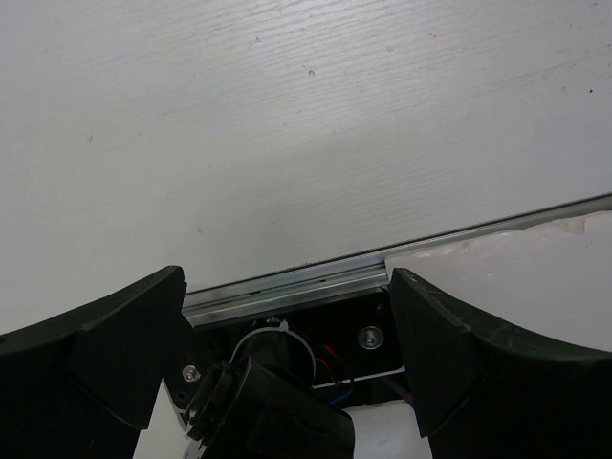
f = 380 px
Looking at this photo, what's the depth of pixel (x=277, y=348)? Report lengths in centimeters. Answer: I'd estimate 26.1 cm.
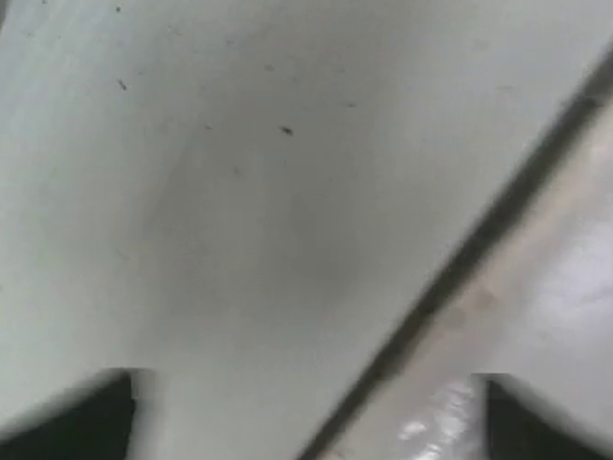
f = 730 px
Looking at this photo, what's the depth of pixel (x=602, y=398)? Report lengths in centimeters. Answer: I'd estimate 29.2 cm.
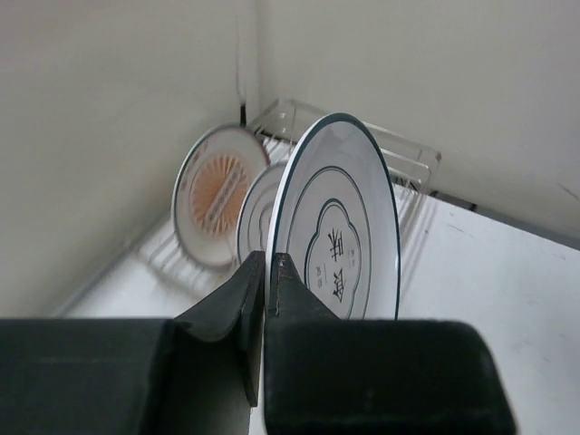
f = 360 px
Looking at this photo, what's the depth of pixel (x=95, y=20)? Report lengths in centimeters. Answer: I'd estimate 39.6 cm.
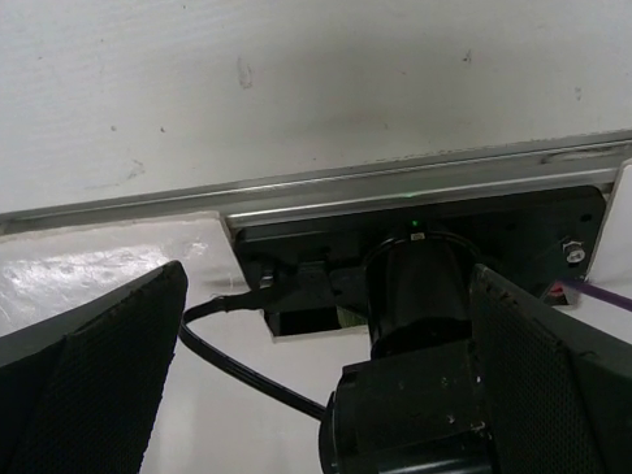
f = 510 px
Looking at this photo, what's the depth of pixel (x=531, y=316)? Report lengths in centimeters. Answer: I'd estimate 10.1 cm.
